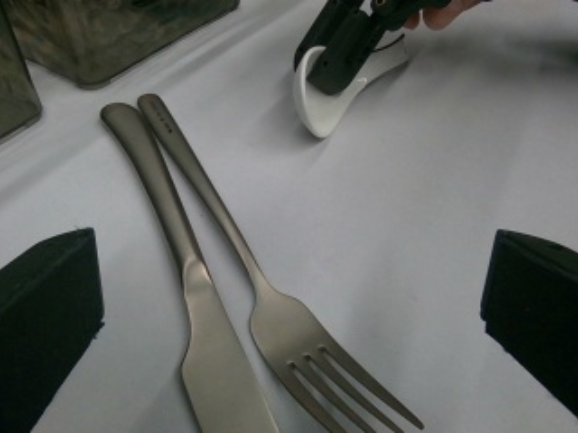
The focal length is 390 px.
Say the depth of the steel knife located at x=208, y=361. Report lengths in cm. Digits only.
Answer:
12.1
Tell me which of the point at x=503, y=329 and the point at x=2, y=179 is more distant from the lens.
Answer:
point at x=2, y=179
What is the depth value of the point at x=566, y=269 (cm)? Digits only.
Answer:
7.5
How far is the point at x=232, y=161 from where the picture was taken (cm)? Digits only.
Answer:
18.3
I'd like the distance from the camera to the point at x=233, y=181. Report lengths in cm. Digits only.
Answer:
17.5
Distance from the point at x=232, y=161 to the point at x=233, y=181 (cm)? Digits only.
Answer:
1.3
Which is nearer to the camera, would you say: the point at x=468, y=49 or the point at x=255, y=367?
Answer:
point at x=255, y=367
